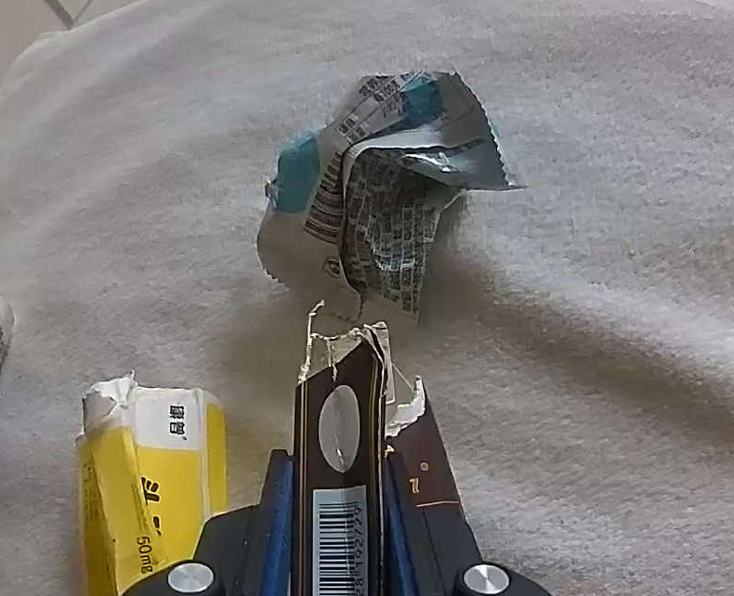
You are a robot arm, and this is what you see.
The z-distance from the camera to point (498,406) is 160 mm.
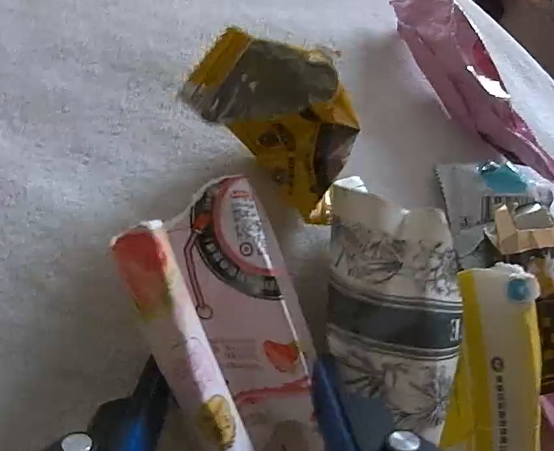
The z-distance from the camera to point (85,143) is 126 mm.
